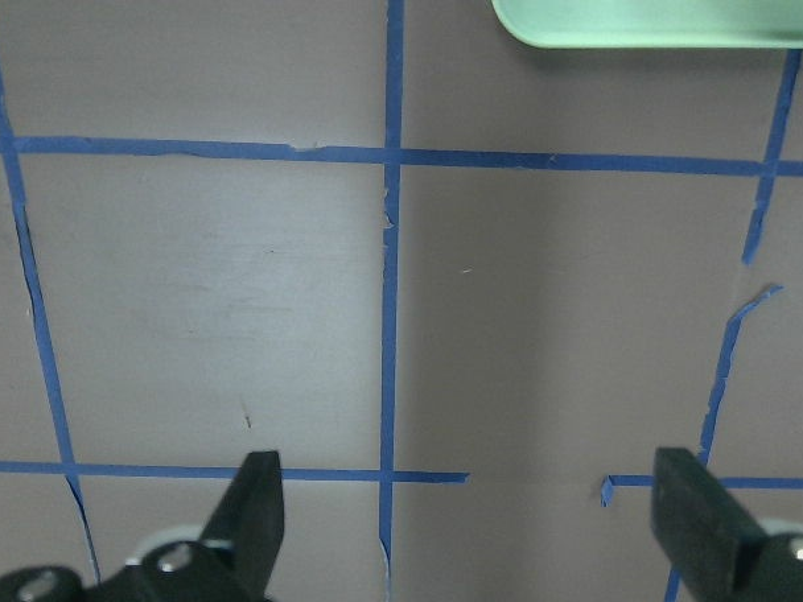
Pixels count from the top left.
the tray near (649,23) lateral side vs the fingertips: Right.
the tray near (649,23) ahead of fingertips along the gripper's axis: 25 cm.
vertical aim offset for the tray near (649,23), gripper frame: 16 cm up.
